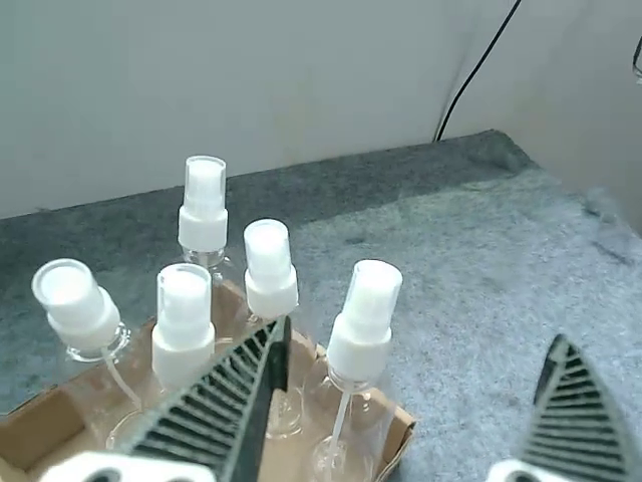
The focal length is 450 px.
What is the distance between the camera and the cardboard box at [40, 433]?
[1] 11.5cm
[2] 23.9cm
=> 2
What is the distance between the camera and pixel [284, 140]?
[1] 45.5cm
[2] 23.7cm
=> 1
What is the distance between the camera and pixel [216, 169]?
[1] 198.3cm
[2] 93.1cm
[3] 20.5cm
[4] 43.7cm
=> 3
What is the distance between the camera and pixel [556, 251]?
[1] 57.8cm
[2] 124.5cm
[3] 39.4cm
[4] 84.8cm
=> 3
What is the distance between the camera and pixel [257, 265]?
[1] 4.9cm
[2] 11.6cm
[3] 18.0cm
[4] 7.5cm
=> 3
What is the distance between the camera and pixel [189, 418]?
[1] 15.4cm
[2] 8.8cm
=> 2
